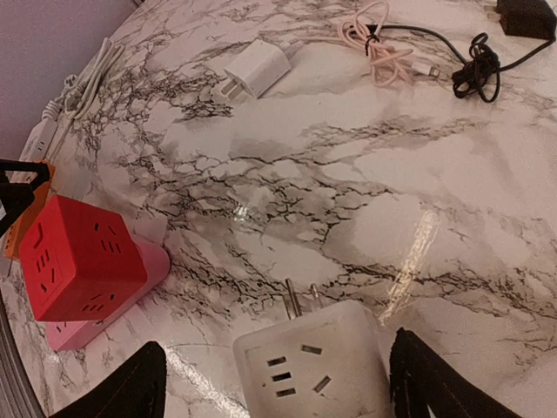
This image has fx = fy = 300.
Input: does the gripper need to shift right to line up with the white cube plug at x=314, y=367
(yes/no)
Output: Yes
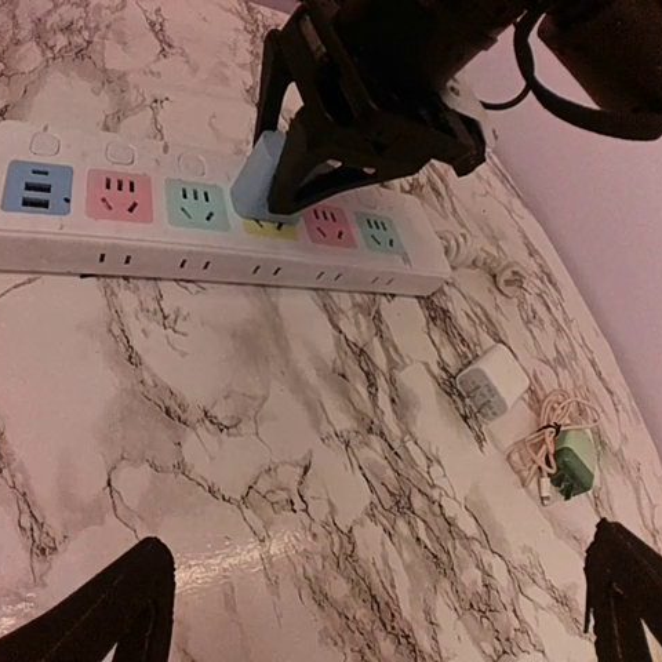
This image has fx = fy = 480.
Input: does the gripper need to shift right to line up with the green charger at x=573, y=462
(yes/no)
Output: Yes
